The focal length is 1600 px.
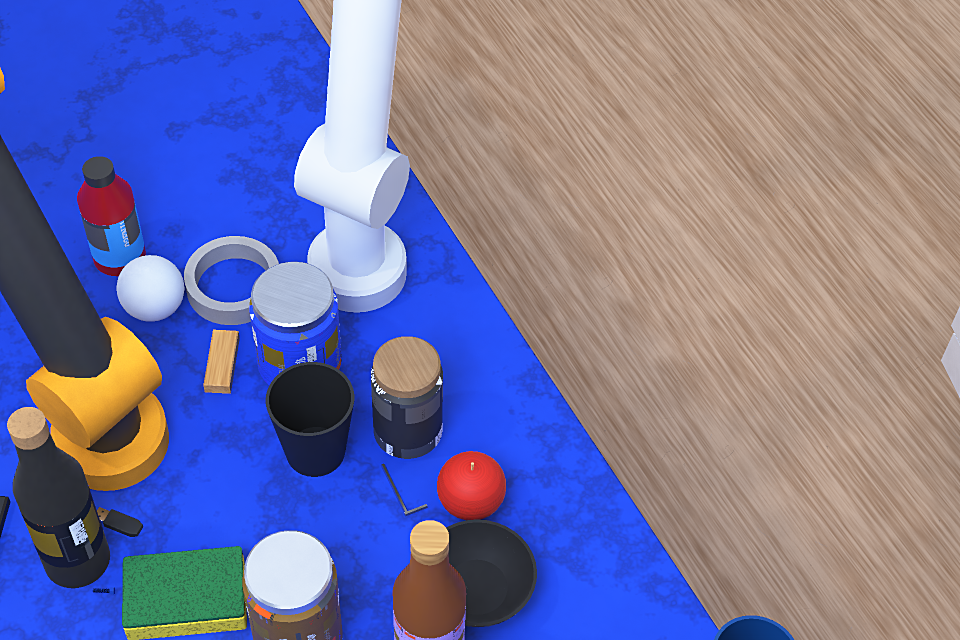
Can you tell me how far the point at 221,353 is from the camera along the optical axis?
1585mm

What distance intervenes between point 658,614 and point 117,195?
662mm

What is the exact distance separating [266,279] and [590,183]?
1.204 meters

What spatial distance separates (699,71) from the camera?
9.185ft

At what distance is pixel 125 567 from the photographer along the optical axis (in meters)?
1.426

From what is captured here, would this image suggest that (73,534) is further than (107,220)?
No

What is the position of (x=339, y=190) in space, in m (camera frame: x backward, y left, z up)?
(-1.506, 0.132, 0.122)

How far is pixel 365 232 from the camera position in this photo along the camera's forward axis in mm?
1567

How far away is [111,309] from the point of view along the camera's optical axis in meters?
1.632

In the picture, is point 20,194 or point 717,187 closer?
point 20,194

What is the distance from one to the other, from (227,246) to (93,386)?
0.294 m

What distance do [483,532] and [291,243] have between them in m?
0.409

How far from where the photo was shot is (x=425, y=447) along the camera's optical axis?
4.996ft

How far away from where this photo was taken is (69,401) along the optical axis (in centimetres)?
139.7

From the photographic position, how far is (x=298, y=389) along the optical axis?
59.31 inches

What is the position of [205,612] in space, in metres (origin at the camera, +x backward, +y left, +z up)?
(-1.402, 0.241, -0.256)
